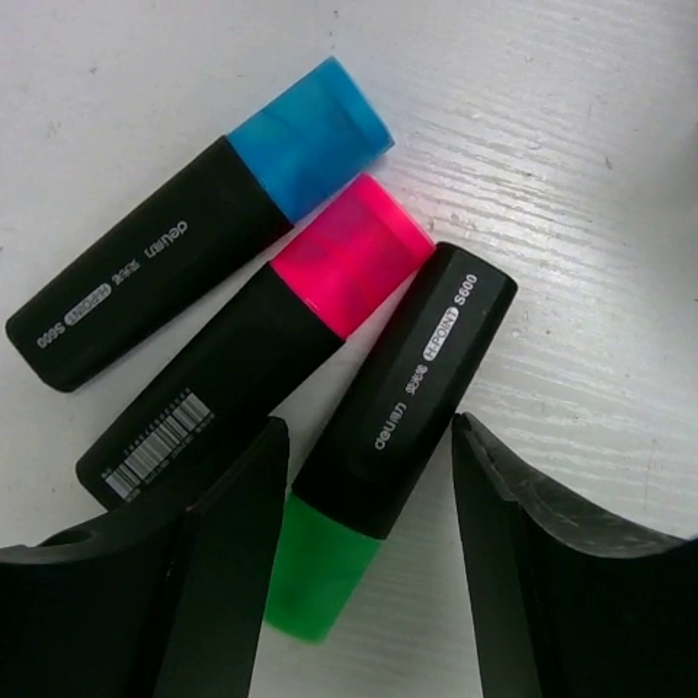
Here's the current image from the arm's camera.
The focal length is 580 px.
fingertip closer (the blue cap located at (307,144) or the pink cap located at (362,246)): the pink cap
